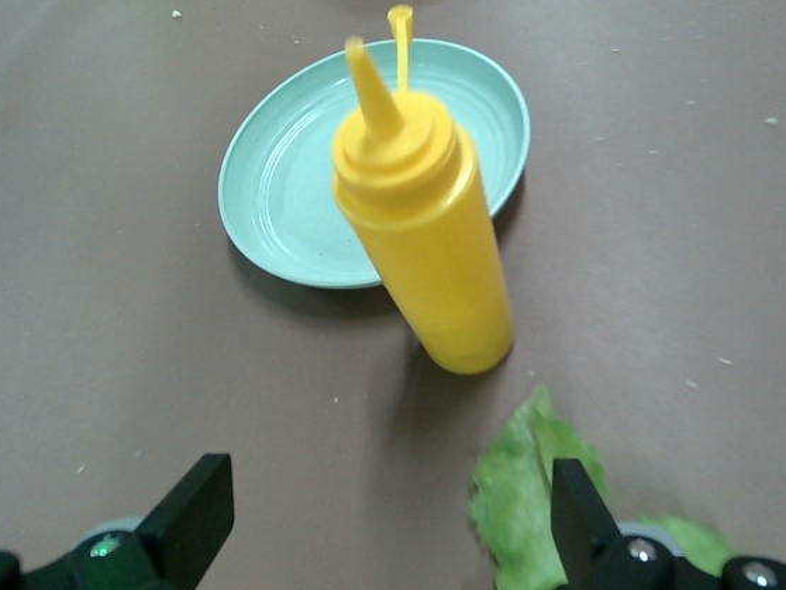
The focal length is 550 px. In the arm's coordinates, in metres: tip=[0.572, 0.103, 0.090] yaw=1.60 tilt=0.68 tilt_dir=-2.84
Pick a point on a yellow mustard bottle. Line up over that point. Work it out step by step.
Yellow mustard bottle: at (409, 195)
Spot straight below the gripper: (457, 513)
Offset right in the picture: about 0.013 m, ignoring height (the point only appears left of the landing spot because of the viewpoint)
Offset up in the picture: about 0.072 m
Picture right, in the arm's axes = (cos(yaw), sin(yaw)) = (cos(1.60), sin(1.60)) = (-0.029, 1.000)
Picture up, in the arm's axes = (-sin(yaw), cos(yaw)) = (-1.000, -0.029)
Move = offset right * picture right + offset up * picture up = 0.013 * (-0.029, 1.000) + 0.072 * (-1.000, -0.029) = (-0.072, 0.011) m
New position = tip + move = (0.572, 0.103) + (-0.072, 0.011) = (0.500, 0.114) m
Length of the move = sqrt((-0.072)^2 + 0.011^2) = 0.073 m
Lined up before the move (within 0.02 m)? 0.073 >= 0.02, so no
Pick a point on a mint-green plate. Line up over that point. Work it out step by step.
Mint-green plate: at (283, 220)
Spot straight below the gripper: (457, 513)
Offset right in the picture: about -0.108 m
Offset up in the picture: about 0.181 m
Picture right, in the arm's axes = (cos(yaw), sin(yaw)) = (cos(1.60), sin(1.60)) = (-0.029, 1.000)
Picture up, in the arm's axes = (-sin(yaw), cos(yaw)) = (-1.000, -0.029)
Move = offset right * picture right + offset up * picture up = -0.108 * (-0.029, 1.000) + 0.181 * (-1.000, -0.029) = (-0.178, -0.113) m
New position = tip + move = (0.572, 0.103) + (-0.178, -0.113) = (0.394, -0.010) m
Length of the move = sqrt((-0.178)^2 + (-0.113)^2) = 0.211 m
Lined up before the move (within 0.02 m)? 0.211 >= 0.02, so no
